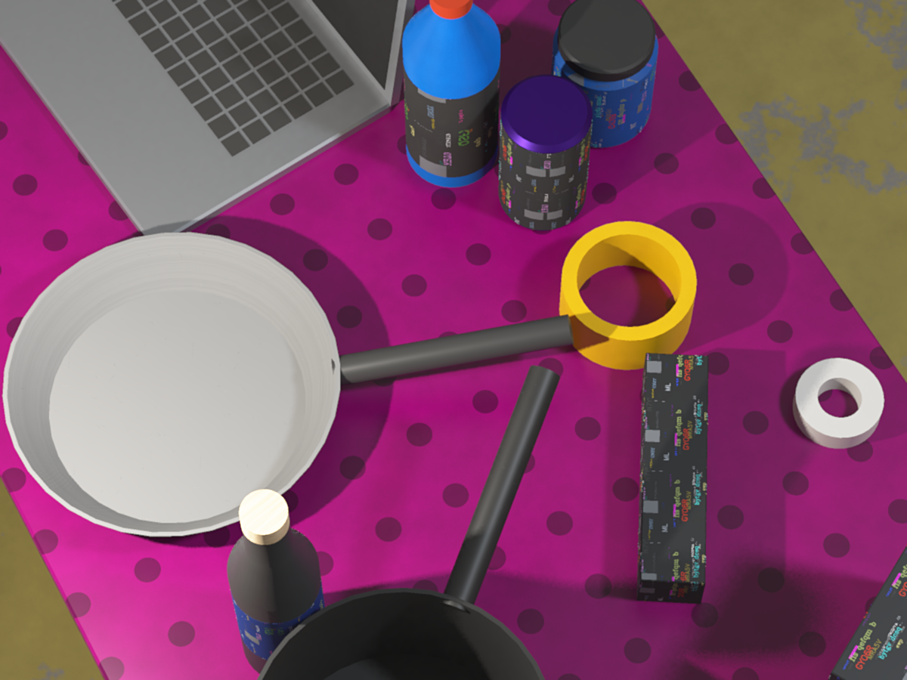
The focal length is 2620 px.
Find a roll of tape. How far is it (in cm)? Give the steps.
Location: (639, 253)
Endpoints: (620, 369), (634, 222)
Size in the image = sqrt((634 - 620)**2 + (369 - 222)**2) = 148 px
True size ~ 10.8 cm
Distance from the camera = focal length * true size / size in the image = 2620 * 10.8 / 148 = 191.2 cm
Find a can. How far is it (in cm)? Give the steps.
Location: (544, 152)
Endpoints: (500, 151), (589, 154)
Size in the image = sqrt((589 - 500)**2 + (154 - 151)**2) = 89 px
True size ~ 6.4 cm
Distance from the camera = focal length * true size / size in the image = 2620 * 6.4 / 89 = 188.4 cm
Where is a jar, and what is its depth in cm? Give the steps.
Location: (609, 63)
Endpoints: (551, 73), (654, 73)
Size in the image = 654 - 551 = 103 px
True size ~ 7.7 cm
Distance from the camera = focal length * true size / size in the image = 2620 * 7.7 / 103 = 195.9 cm
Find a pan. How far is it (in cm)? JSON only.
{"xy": [194, 380], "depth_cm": 191.1}
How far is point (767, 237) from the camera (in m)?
1.967
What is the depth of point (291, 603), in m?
1.688
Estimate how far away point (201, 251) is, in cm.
192.4
